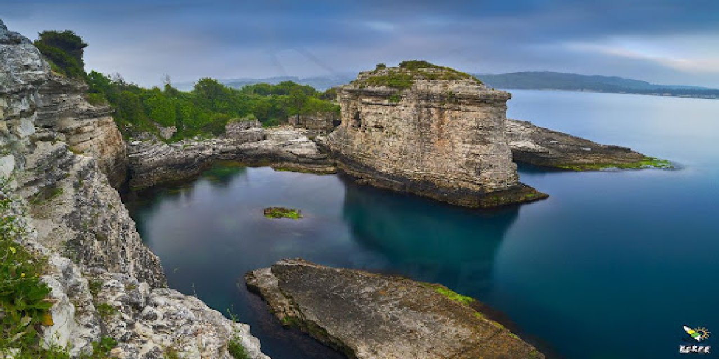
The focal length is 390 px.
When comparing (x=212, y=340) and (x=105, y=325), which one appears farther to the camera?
(x=212, y=340)

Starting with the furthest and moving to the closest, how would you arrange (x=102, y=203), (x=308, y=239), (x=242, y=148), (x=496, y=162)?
(x=242, y=148), (x=496, y=162), (x=308, y=239), (x=102, y=203)

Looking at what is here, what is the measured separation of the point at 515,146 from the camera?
46.0 metres

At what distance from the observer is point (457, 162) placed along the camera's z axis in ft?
102

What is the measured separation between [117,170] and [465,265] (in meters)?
27.4

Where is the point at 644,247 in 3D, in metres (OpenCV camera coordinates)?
(18.60, 4.45, 25.20)

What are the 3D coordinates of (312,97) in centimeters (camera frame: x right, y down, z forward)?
(-783, -1374, 6450)

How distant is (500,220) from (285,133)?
27.8 m

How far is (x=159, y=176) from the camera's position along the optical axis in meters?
34.6

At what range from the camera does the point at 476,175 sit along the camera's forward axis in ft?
99.2

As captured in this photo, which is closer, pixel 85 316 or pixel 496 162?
pixel 85 316

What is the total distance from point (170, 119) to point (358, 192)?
23653 millimetres

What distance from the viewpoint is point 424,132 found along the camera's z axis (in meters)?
32.8

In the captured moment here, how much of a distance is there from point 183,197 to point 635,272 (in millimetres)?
31917

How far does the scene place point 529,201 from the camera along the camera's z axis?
32.6 meters

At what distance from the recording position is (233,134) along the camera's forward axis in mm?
45844

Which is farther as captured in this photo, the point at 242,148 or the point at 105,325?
the point at 242,148

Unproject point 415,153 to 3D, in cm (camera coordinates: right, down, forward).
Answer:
(487, -226, 3334)

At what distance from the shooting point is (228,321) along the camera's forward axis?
8.71 meters

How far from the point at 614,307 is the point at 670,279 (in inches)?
230

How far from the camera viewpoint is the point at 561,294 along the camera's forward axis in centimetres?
1975

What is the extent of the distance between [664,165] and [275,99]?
54.8 metres

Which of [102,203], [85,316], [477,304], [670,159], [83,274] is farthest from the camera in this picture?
[670,159]
